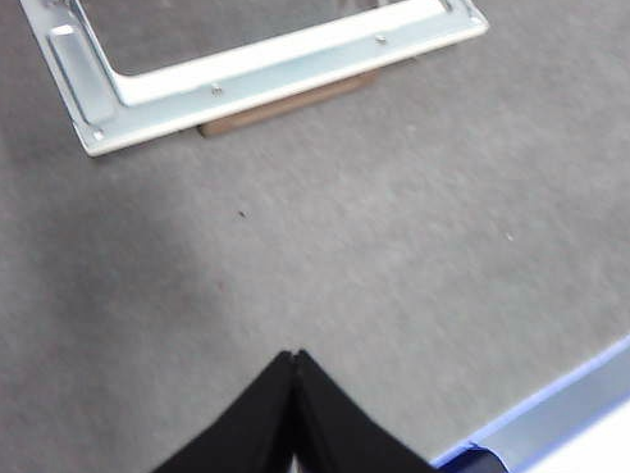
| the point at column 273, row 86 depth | 0.364 meters |
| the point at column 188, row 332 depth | 0.334 meters |
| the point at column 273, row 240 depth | 0.369 meters |
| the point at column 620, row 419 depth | 0.367 meters |
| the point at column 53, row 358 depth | 0.313 meters |
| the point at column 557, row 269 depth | 0.402 meters |
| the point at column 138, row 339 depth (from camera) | 0.327 meters |
